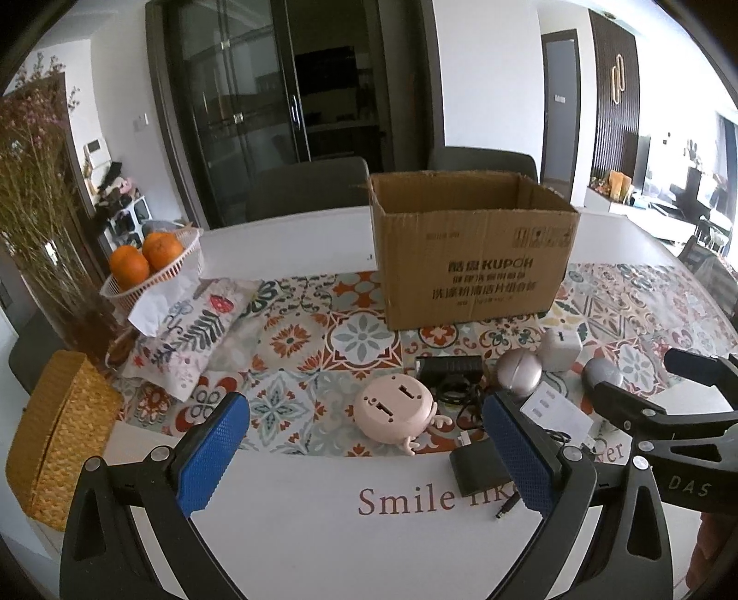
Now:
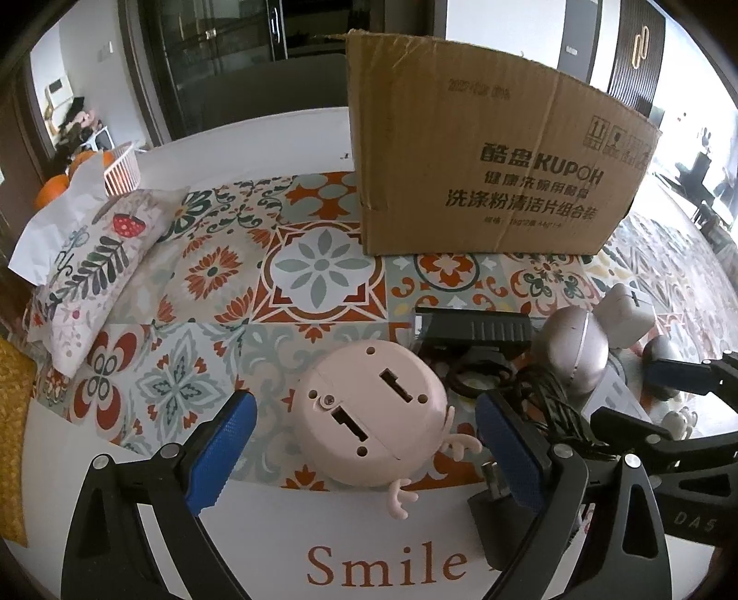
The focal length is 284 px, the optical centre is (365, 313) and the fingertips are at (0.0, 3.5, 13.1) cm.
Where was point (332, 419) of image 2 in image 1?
[376, 407]
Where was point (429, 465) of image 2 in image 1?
[428, 439]
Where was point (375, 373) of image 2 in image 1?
[396, 387]
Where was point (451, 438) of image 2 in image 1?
[436, 417]
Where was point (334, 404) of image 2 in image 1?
[376, 401]
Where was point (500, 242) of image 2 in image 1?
[471, 315]
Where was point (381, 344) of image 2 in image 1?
[398, 375]
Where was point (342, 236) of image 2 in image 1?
[374, 318]
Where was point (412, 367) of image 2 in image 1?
[414, 384]
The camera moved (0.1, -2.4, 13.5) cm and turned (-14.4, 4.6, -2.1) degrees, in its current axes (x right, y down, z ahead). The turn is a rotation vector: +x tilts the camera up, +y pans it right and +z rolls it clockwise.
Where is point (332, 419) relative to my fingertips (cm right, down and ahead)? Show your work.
Match in image 1: (376, 407)
Lens distortion: small
With the camera's turn undone = (376, 407) rotated by (14.4, -4.6, 2.1) degrees = (351, 332)
Shift in y = 332 - 419 = -87 px
Pixels from centre = 332 - 313 = 19 px
Depth = (focal length * move down - pixels from centre * move ahead) / shift = (284 * (-2.4) - 19 * 13.5) / (-87) = (-681.6 - 256.5) / (-87) = -938.1 / (-87) = 10.8 cm
Right of the camera ~ -1.3 cm
Down from the camera ~ 4.2 cm
From the fingertips = (right, down, depth) - fingertips = (-1.3, 4.2, 10.8) - (0.0, 3.5, 13.1) = (-1.3, 0.7, -2.3) cm
Between the fingers? yes
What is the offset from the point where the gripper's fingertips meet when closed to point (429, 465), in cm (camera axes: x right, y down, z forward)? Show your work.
Match in image 1: (428, 439)
Lens distortion: large, but it has little effect on this depth
With the camera's turn undone = (428, 439) rotated by (14.4, -4.6, 2.1) degrees = (398, 361)
Shift in y = 361 - 465 = -104 px
Pixels from centre = 361 - 313 = 48 px
Depth = (focal length * move down - pixels from centre * move ahead) / shift = (284 * (-2.4) - 48 * 13.5) / (-104) = (-681.6 - 648) / (-104) = -1329.6 / (-104) = 12.8 cm
Right of the camera ~ 3.2 cm
Down from the camera ~ 7.7 cm
From the fingertips = (right, down, depth) - fingertips = (3.2, 7.7, 12.8) - (0.0, 3.5, 13.1) = (3.2, 4.2, -0.3) cm
Between the fingers? no
